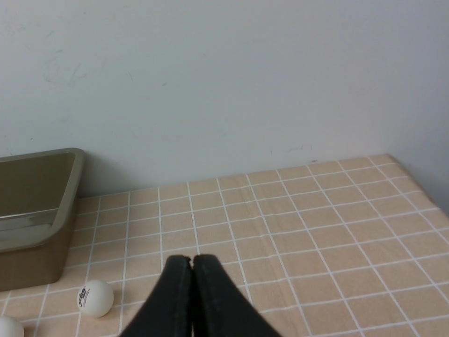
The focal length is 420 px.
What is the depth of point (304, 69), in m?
0.607
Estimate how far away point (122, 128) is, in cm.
65.1
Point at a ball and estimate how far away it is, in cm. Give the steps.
Location: (96, 295)
Edges: (77, 294), (113, 302)
Apparent size = sqrt((113 - 77)**2 + (302 - 294)**2) = 37 px
Actual size ~ 3.9 cm
Distance from the camera = focal length * actual size / apparent size = 420 * 3.9 / 37 = 44.3 cm
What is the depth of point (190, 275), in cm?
10.1
